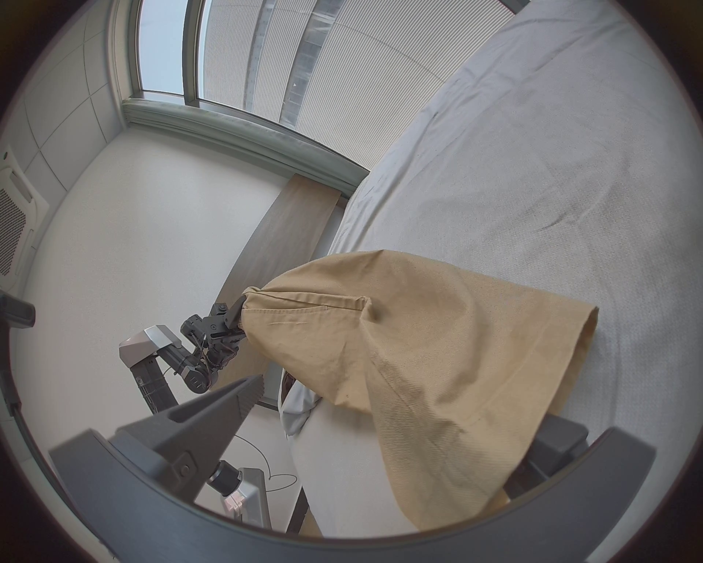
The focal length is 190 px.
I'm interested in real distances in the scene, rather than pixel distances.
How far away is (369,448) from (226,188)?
5.126ft

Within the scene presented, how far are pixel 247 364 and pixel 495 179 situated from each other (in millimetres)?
1116

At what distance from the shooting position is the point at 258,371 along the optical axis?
0.851m

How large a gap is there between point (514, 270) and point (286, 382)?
627 millimetres

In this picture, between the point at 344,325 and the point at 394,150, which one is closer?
the point at 344,325

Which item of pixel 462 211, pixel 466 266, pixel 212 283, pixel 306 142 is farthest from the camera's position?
pixel 306 142

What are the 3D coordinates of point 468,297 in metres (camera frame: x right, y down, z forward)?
(0.104, 0.014, 0.151)

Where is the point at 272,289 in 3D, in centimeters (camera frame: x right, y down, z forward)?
(-12.2, 1.2, 28.3)

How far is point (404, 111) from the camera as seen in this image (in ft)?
2.737

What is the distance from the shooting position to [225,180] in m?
1.126

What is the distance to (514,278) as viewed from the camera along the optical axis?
0.134 metres

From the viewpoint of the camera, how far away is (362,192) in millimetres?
1027

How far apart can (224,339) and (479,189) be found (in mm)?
507

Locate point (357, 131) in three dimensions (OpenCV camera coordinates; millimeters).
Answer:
(39, -969, 1029)

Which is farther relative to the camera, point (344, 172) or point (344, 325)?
point (344, 172)

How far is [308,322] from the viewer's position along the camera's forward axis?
0.258m

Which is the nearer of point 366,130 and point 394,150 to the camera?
point 394,150

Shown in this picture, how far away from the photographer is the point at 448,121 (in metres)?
0.360

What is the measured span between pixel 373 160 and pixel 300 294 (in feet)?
4.187

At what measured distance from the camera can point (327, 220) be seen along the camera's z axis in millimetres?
1249

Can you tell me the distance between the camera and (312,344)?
0.792 feet

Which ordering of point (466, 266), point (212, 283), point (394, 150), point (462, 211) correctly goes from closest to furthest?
point (466, 266) → point (462, 211) → point (394, 150) → point (212, 283)

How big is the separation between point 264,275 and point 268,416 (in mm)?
790
